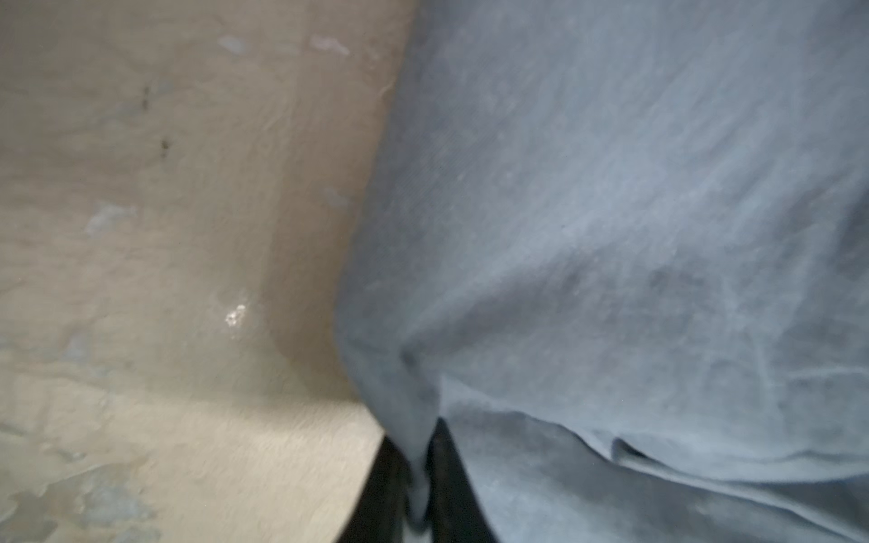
the grey fabric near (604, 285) L/R of the gripper - right
